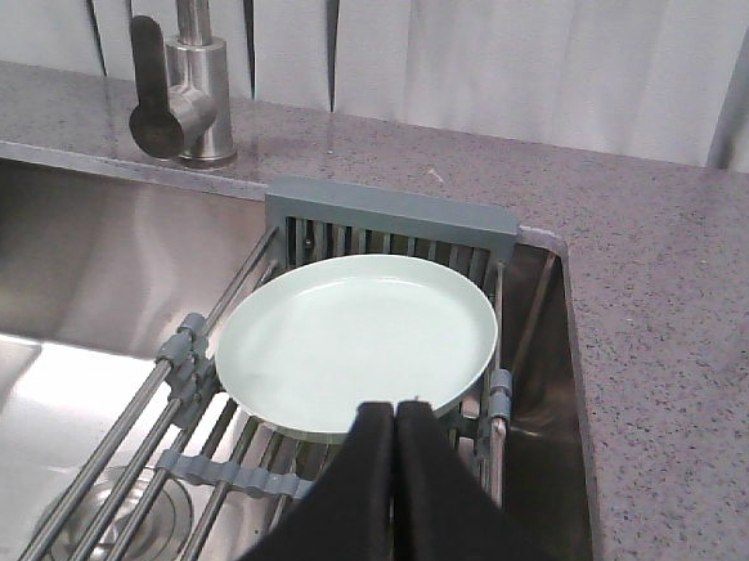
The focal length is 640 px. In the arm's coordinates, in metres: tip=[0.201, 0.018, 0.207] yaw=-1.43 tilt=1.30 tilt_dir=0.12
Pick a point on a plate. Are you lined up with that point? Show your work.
Plate: at (357, 339)
Going straight down, the gripper lands: below the picture
Gap right in the picture ≈ -0.006 m
Gap up in the picture ≈ 0.252 m
Picture right, in the arm's axes = (cos(yaw), sin(yaw)) = (cos(-1.43), sin(-1.43)) = (0.140, -0.990)
Picture up, in the arm's axes = (-sin(yaw), cos(yaw)) = (0.990, 0.140)
Move = gap right · picture right + gap up · picture up = -0.006 · (0.140, -0.990) + 0.252 · (0.990, 0.140) = (0.249, 0.041) m
New position = tip + move = (0.201, 0.018) + (0.249, 0.041) = (0.450, 0.059) m
Length of the move = √(0.249² + 0.041²) = 0.252 m
Lined up (within 0.02 m)? 0.252 ≥ 0.02, so no
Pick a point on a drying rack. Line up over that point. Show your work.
Drying rack: at (372, 221)
Going straight down, the gripper lands: below the picture
Gap right in the picture ≈ 0.000 m
Gap up in the picture ≈ 0.340 m
Picture right, in the arm's axes = (cos(yaw), sin(yaw)) = (cos(-1.43), sin(-1.43)) = (0.140, -0.990)
Picture up, in the arm's axes = (-sin(yaw), cos(yaw)) = (0.990, 0.140)
Move = gap right · picture right + gap up · picture up = 0.000 · (0.140, -0.990) + 0.340 · (0.990, 0.140) = (0.337, 0.048) m
New position = tip + move = (0.201, 0.018) + (0.337, 0.048) = (0.538, 0.066) m
Length of the move = √(0.337² + 0.048²) = 0.340 m
Already lined up (within 0.02 m)? 0.340 ≥ 0.02, so no
